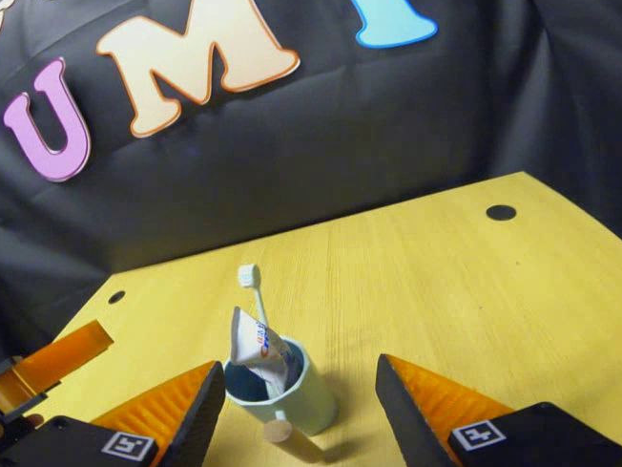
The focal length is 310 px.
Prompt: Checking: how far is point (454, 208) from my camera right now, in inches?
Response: 18.9

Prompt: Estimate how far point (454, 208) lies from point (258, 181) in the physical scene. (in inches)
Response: 15.0

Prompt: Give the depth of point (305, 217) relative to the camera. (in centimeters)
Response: 63.7

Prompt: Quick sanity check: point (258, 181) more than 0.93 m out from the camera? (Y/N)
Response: N

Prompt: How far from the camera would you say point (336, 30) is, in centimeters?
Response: 46.7

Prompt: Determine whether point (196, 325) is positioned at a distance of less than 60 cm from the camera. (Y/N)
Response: Y

